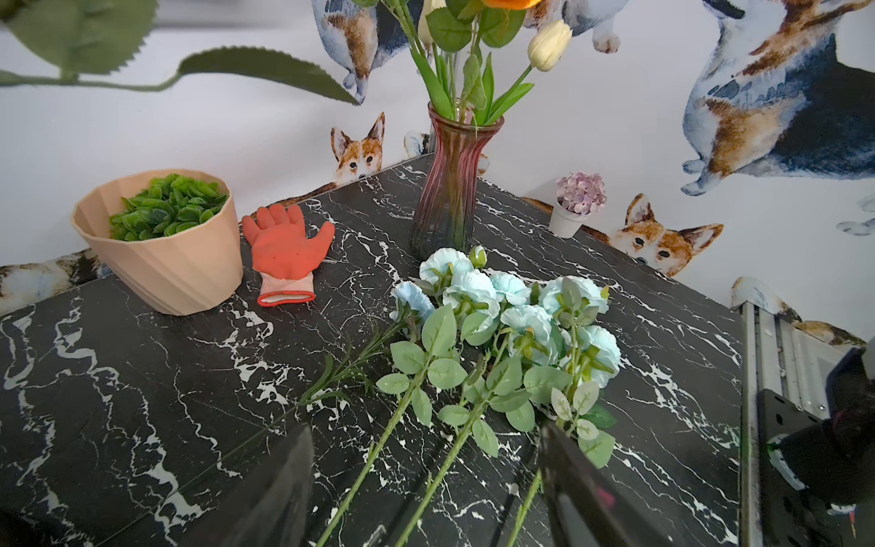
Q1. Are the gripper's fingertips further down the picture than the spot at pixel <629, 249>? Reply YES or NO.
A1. YES.

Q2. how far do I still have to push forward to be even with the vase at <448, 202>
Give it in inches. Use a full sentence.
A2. The approach depth from the fingertips to the vase at <448, 202> is about 14.0 inches.

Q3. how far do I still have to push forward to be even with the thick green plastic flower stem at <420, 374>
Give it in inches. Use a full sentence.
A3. The approach depth from the fingertips to the thick green plastic flower stem at <420, 374> is about 6.5 inches.

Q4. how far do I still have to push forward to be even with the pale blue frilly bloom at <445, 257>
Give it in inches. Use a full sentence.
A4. The approach depth from the fingertips to the pale blue frilly bloom at <445, 257> is about 12.7 inches.

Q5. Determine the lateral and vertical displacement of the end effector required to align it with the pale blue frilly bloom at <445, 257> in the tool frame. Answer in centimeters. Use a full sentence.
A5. To line the gripper up with the pale blue frilly bloom at <445, 257> in its own frame, it should move 2.3 centimeters right and 9.2 centimeters down.

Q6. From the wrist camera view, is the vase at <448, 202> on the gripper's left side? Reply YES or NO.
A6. NO

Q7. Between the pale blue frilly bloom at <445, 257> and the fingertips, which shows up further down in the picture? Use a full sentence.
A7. In the picture, the fingertips appear further down.

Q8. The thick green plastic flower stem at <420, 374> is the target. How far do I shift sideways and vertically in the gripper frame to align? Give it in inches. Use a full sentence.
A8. The alignment correction needed for the thick green plastic flower stem at <420, 374> in gripper coordinates is 0.3 inches left and 5.5 inches down.

